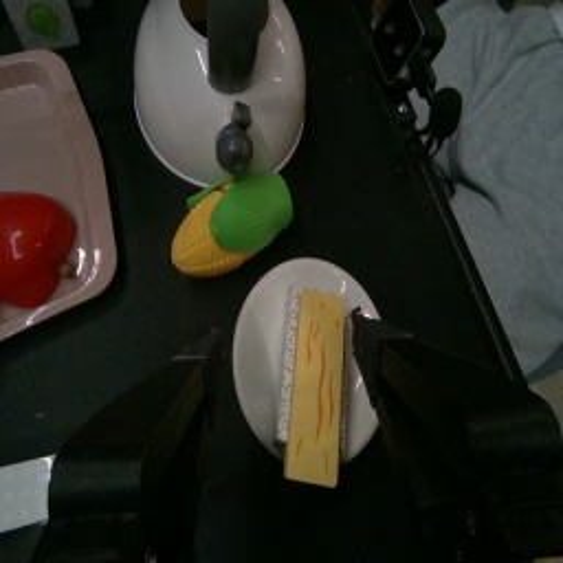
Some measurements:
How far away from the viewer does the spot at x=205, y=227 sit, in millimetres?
185 millimetres
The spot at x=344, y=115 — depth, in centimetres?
26.3 centimetres
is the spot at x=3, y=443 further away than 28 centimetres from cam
no
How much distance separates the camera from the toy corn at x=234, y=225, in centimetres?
18.3 centimetres
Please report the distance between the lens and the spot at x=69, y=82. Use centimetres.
22.1 centimetres
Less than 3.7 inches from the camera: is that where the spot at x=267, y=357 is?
no
